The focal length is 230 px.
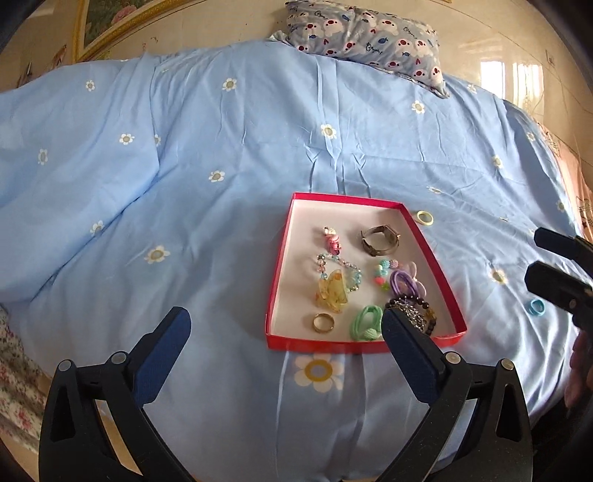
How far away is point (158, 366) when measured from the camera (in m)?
0.068

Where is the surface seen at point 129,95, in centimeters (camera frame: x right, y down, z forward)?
(-53.9, -51.1, 52.1)

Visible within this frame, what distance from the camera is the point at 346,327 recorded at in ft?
0.721

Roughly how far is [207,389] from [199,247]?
0.239 m

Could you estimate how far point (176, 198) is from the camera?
52.0 centimetres

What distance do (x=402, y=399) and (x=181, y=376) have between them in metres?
0.211

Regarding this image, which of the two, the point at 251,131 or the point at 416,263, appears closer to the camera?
the point at 416,263

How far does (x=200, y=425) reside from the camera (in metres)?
0.149

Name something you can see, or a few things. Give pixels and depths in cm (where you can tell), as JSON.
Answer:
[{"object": "yellow hair clip", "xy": [332, 293], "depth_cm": 23.0}, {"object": "bead bracelet", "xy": [335, 269]}, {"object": "blue ring", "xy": [534, 308]}, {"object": "yellow ring", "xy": [424, 218]}, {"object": "red tray", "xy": [276, 274], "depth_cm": 25.0}, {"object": "green hair tie", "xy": [365, 323]}]

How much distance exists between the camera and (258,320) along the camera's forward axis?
23.6cm

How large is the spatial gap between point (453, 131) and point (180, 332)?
81.3cm

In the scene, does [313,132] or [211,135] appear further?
[211,135]

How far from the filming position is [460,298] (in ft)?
0.742

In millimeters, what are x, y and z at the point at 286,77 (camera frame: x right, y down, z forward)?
(2, -465, 518)

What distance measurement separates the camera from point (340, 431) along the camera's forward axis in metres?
0.137

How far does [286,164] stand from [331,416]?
0.552 m

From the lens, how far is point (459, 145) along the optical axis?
1.669 feet
